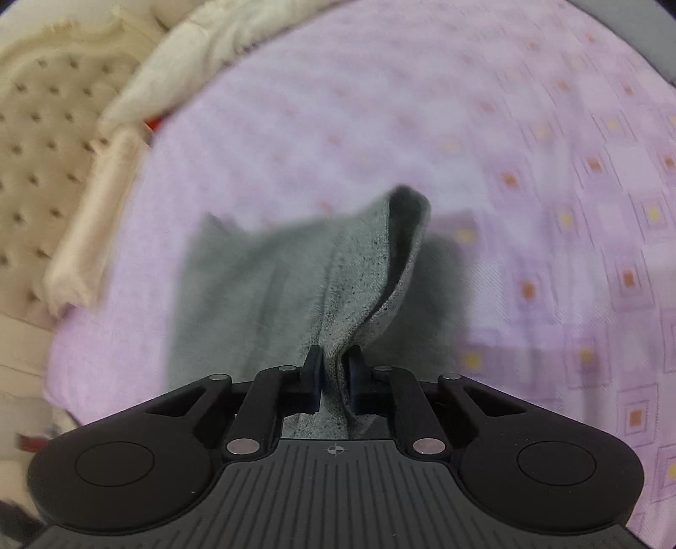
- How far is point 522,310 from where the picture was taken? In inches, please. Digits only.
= 6.7
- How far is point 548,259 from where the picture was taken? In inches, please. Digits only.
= 6.6
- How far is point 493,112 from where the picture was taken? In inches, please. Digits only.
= 8.5
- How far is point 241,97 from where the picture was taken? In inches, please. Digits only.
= 20.0
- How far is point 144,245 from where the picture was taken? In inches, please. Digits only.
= 21.0
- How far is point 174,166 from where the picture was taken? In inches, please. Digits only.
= 22.8
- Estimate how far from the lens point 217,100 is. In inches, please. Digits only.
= 22.9
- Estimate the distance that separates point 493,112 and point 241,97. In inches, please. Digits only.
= 18.7
